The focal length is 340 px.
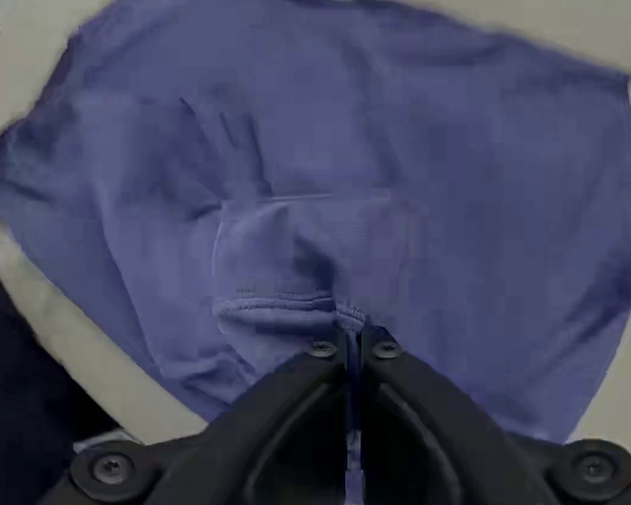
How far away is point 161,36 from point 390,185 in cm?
20.8

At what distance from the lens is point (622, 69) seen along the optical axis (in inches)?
8.54

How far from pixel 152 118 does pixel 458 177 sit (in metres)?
0.229

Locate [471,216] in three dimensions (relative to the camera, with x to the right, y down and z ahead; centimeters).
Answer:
(10.1, -2.1, 20.5)

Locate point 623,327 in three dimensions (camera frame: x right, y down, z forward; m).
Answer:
(0.217, 0.069, 0.177)

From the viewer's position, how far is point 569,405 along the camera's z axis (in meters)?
0.177

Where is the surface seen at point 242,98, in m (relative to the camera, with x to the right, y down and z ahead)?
(-0.048, -0.094, 0.195)

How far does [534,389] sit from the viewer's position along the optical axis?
0.182 m

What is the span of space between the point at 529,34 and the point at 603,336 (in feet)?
0.915

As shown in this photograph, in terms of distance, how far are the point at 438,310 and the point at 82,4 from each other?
540mm

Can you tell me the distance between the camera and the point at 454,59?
0.743ft

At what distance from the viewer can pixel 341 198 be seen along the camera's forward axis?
0.210m

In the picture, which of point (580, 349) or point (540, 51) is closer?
point (580, 349)

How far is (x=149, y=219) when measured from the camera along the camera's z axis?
214 millimetres

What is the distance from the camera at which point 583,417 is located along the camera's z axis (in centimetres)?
17.5

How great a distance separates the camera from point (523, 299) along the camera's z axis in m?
0.192

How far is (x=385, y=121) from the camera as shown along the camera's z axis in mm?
214

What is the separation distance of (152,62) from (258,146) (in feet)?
0.349

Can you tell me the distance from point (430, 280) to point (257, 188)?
0.123 meters

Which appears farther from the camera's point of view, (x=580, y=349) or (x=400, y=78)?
(x=400, y=78)

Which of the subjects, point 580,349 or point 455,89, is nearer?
point 580,349
